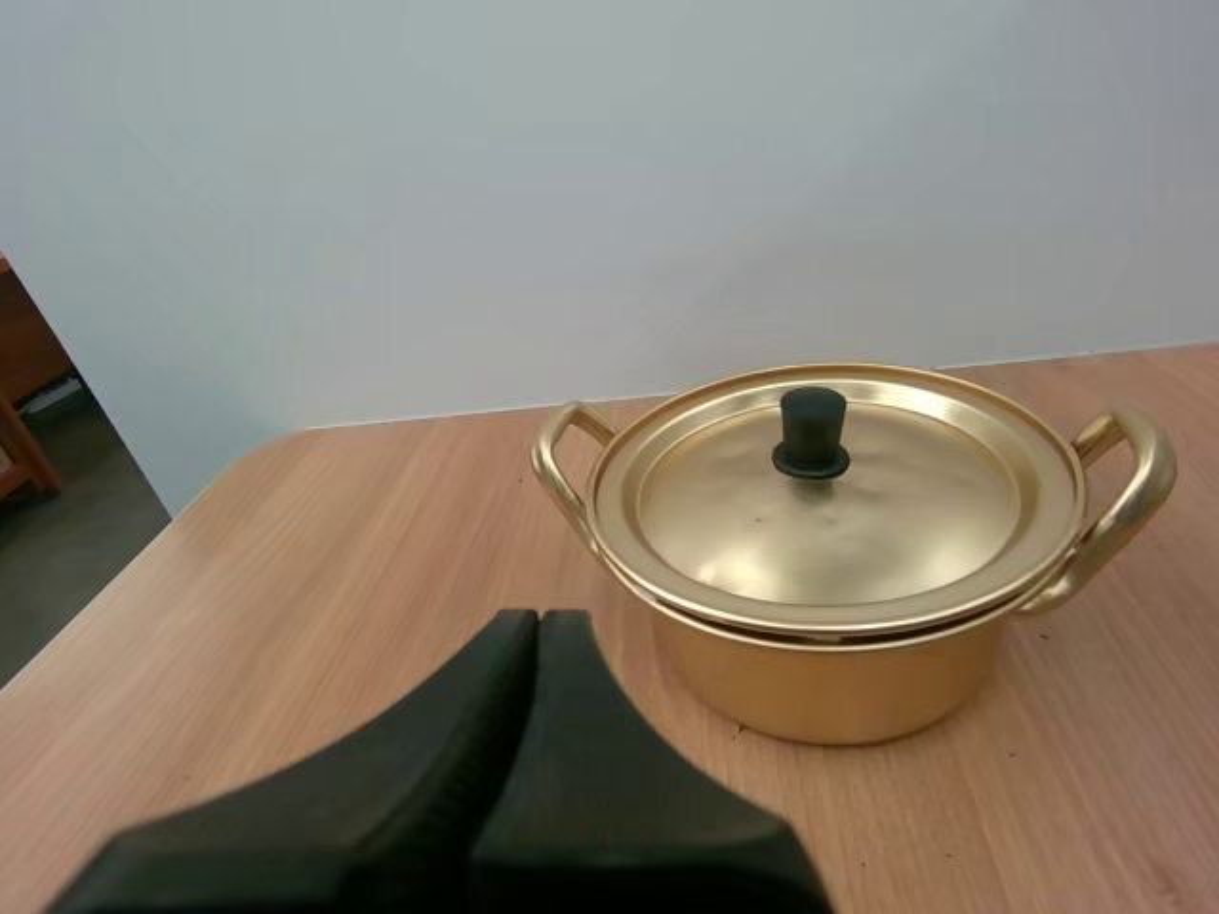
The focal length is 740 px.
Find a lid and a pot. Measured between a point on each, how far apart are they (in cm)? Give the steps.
Lid: at (759, 522), depth ~ 24.5 cm
Pot: at (831, 532), depth ~ 23.3 cm
Difference across the image ~ 2.1 cm
Depth difference = 24.5 - 23.3 = 1.2 cm
Distance = sqrt(difference across the image**2 + depth difference**2) = sqrt(2.1**2 + 1.2**2) = 2.4 cm
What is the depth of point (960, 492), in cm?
24.3
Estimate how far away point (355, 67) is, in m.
0.405
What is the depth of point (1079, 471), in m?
0.236
